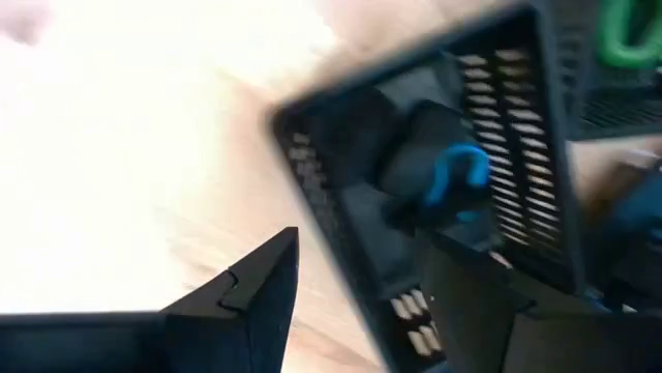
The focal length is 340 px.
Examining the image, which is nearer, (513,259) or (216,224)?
(216,224)

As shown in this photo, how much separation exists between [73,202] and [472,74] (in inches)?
8.24

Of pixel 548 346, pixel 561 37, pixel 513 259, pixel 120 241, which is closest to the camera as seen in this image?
pixel 548 346

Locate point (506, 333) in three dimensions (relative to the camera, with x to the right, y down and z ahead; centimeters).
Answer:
(3.3, 2.7, 6.2)

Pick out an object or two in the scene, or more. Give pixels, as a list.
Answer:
- black mesh tray (519, 166)

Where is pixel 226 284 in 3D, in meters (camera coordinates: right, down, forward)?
(-0.021, 0.020, 0.067)

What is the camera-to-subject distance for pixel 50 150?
6.20 inches

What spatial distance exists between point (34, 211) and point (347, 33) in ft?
0.58

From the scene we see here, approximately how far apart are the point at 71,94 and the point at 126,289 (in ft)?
0.35

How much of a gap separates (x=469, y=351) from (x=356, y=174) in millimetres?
121

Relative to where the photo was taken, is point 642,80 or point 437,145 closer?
point 437,145

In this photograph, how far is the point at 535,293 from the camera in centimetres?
6.4

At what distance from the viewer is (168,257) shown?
185mm

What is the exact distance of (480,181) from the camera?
0.19 metres

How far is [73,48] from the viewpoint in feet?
0.48

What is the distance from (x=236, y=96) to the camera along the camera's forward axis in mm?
164

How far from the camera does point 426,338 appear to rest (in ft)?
0.62

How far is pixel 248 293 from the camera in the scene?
64mm
